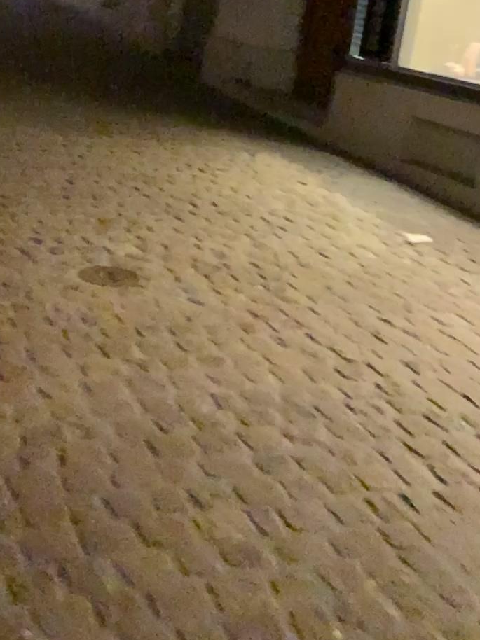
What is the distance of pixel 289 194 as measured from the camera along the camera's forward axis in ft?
15.6

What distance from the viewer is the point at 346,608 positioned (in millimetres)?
2066

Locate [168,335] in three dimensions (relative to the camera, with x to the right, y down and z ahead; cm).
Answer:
(-20, 4, 315)

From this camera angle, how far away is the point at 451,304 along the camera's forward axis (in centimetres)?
369

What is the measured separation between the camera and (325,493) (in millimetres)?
2448

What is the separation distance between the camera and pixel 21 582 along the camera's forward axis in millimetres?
2022

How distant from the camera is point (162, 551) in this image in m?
2.17

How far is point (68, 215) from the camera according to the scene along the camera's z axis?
408 centimetres

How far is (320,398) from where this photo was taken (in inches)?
114

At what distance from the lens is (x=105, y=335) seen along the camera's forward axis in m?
3.09
